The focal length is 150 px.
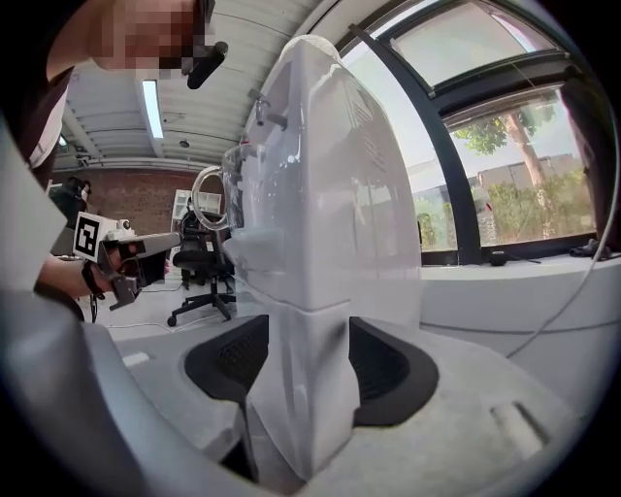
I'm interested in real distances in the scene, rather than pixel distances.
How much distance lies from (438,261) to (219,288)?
4.636 feet

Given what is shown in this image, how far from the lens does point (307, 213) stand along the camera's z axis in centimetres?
9.7

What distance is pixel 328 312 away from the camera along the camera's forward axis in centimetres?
9.7

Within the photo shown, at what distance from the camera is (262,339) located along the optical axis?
84mm

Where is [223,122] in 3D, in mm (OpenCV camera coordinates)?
(-1603, -2326, 2041)

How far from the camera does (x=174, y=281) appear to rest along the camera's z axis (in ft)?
6.855

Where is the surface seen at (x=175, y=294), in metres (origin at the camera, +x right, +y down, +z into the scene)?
(-1.659, 0.607, 1.394)

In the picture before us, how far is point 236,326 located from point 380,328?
7.6 cm

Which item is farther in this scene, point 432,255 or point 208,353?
point 432,255

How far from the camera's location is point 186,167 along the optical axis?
262.5cm

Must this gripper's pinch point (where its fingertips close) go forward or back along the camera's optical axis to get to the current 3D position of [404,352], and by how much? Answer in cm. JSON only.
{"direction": "back", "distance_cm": 6.3}

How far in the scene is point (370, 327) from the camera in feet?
0.227

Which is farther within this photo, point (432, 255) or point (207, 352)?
point (432, 255)

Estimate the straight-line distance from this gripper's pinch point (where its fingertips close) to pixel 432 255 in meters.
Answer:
0.565

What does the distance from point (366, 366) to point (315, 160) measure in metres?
0.141

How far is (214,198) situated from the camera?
9.869ft

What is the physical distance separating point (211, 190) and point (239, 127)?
162.7 centimetres

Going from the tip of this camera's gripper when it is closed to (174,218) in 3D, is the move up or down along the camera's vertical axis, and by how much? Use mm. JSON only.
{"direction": "up", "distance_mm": 633}

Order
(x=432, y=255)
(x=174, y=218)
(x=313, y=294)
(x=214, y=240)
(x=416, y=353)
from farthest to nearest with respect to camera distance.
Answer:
(x=174, y=218), (x=214, y=240), (x=432, y=255), (x=313, y=294), (x=416, y=353)

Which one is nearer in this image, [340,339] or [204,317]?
[340,339]

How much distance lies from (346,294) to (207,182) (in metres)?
4.166

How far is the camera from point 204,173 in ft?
0.452

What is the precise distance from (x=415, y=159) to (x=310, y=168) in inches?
28.54

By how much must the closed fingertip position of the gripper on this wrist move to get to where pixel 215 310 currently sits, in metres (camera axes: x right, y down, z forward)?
(-0.791, 0.501, 0.972)

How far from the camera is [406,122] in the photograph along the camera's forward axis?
1.705ft

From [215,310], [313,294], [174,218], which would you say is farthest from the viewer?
[174,218]

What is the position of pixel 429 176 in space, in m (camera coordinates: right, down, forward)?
(0.528, -0.305, 0.496)
